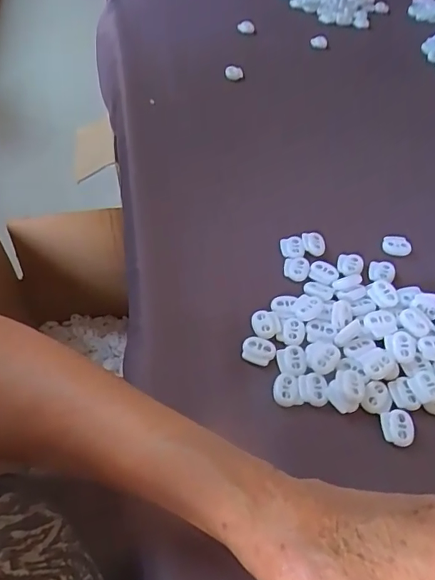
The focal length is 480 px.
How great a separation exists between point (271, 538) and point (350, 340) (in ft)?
0.571

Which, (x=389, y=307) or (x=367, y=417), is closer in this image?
(x=367, y=417)

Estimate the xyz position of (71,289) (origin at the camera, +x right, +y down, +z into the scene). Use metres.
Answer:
(-0.258, -0.001, 0.839)

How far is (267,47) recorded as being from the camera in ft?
2.071

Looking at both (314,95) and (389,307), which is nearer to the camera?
(389,307)

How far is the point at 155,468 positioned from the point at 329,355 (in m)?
0.147

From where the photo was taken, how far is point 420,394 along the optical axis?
30.0 centimetres

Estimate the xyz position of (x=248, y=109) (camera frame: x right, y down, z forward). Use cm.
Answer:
(3.8, -22.6, 59.7)

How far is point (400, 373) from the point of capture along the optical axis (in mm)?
314

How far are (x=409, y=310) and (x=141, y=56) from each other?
511mm

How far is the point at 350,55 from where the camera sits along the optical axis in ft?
2.053

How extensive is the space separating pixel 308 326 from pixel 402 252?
0.118 meters

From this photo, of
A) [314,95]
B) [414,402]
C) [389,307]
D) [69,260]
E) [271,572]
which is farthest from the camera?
[69,260]

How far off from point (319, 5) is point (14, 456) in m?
0.705

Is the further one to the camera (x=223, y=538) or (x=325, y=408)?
(x=325, y=408)

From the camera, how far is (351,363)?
31.4 centimetres

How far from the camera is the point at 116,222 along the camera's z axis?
741 mm

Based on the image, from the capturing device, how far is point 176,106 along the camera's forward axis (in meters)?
0.614

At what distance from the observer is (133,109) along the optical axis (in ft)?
2.075

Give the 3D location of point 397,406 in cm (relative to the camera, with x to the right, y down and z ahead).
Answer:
(11.3, 7.3, 30.0)

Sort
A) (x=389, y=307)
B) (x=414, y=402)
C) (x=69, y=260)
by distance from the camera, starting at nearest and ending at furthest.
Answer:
(x=414, y=402), (x=389, y=307), (x=69, y=260)

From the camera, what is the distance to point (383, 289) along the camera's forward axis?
1.148 ft

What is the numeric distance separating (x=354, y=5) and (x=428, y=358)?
1.940ft
